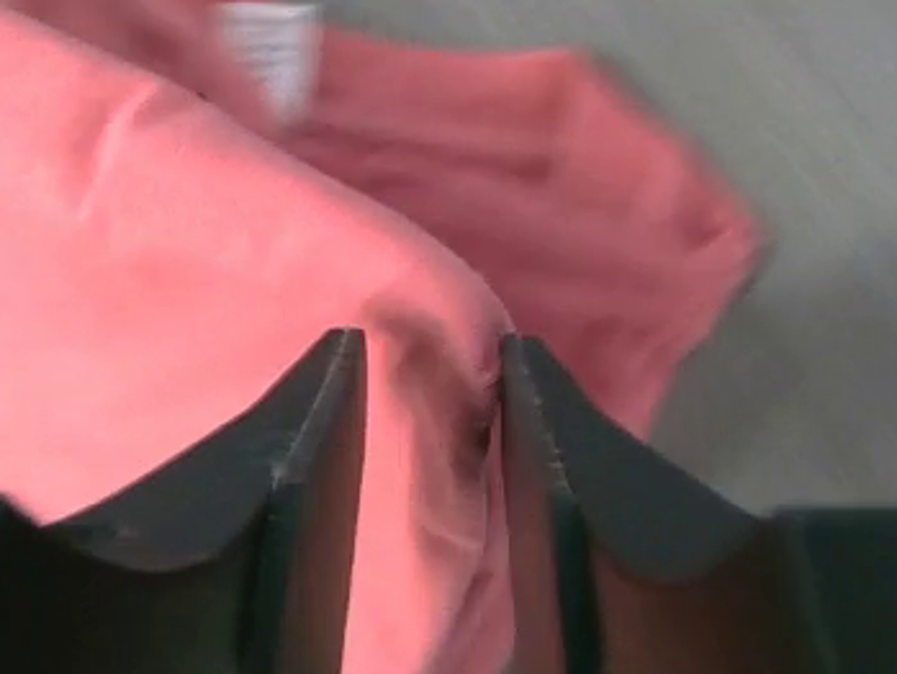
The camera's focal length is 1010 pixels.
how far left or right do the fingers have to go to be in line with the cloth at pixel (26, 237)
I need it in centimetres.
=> left by 9.1
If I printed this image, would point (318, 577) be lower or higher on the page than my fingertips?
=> lower
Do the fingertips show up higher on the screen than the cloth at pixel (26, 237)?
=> no
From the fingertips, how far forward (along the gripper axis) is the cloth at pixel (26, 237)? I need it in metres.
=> 0.060
